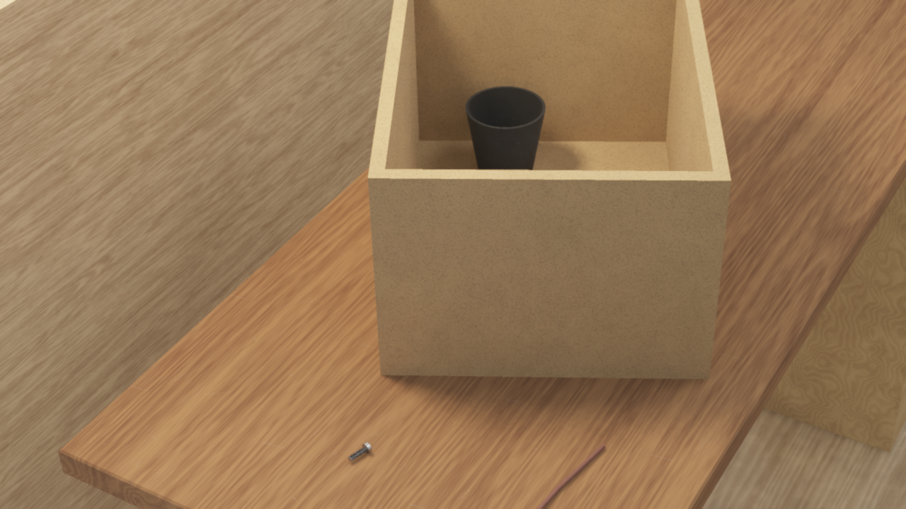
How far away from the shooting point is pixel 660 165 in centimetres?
167.7

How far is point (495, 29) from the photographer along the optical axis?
1.636m

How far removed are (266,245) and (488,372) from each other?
0.612m

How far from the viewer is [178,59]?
5.501ft

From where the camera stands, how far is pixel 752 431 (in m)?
2.629

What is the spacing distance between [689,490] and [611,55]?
0.541m

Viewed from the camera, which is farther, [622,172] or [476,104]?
[476,104]

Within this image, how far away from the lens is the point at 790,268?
1534 mm

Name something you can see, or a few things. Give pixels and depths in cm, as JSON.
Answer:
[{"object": "bolt", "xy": [361, 451], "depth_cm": 133.4}]

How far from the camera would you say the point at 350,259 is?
5.121 ft

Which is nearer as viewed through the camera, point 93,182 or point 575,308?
point 575,308

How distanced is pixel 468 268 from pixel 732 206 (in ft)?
1.306

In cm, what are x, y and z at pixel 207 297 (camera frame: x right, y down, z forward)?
(-29.6, 5.3, 186.9)

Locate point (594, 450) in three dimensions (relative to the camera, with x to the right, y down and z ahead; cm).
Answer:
(12.2, 16.9, 133.3)

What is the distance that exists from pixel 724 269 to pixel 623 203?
280 millimetres

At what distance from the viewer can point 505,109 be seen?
1.673m

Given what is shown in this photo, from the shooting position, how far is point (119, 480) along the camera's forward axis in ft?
4.351
